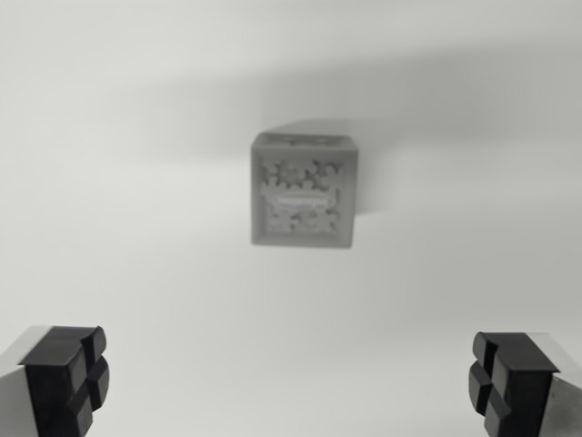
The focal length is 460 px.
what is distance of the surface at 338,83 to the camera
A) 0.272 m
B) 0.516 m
A

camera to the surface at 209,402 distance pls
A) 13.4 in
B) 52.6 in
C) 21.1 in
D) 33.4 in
A

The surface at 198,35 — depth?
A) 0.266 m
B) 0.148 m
A

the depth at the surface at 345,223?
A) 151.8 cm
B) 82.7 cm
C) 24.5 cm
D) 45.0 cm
C

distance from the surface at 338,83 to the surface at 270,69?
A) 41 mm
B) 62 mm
A

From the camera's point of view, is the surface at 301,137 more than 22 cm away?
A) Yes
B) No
A

